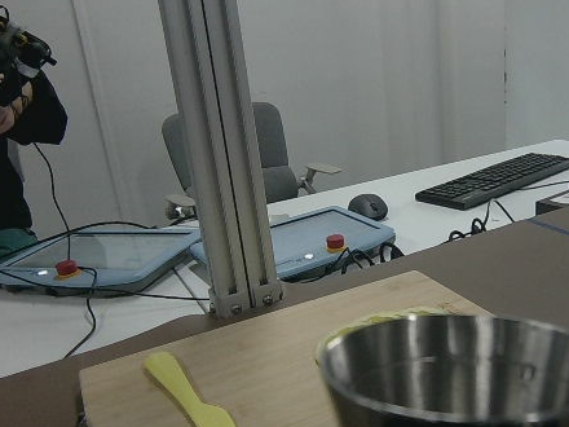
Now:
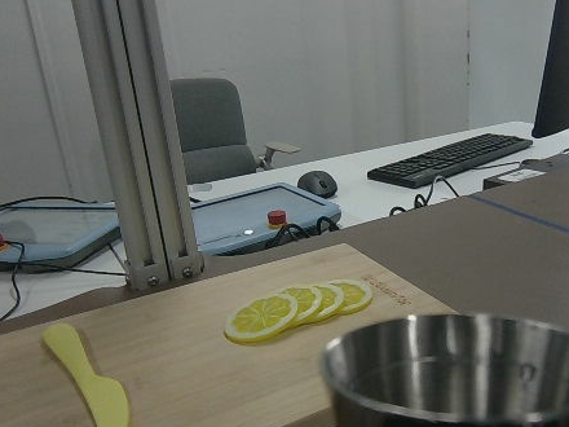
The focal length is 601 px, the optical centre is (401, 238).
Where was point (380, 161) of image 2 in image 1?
[427, 182]
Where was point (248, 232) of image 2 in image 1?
[309, 256]
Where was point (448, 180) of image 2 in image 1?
[499, 202]
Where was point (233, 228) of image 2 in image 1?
[293, 252]
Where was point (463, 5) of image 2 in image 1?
[500, 25]
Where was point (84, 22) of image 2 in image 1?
[181, 66]
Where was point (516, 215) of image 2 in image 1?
out of view
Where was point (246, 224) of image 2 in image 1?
[305, 248]
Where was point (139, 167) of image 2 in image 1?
[226, 201]
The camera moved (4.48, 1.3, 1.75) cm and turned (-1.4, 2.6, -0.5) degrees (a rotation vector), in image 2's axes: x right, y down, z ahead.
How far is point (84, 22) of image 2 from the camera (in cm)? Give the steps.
Same point in image 1: (181, 66)
Lens distortion: small
Corrected for the turn = (181, 66) rotated by (1.4, -2.6, 0.5) degrees = (149, 45)
Disparity in x = 149 - 84 = 65 px
Pixels from centre = 149 - 401 = -252 px
Depth = (focal length × move right - pixels from centre × move ahead) / disparity = (601 × 4.48 - (-252) × 1.75) / 65 = (2692.48 - (-441)) / 65 = 3133.48 / 65 = 48.2 cm
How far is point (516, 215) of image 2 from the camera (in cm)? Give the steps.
Same point in image 1: out of view, so can't triangulate
Estimated depth ≈ 73.4 cm
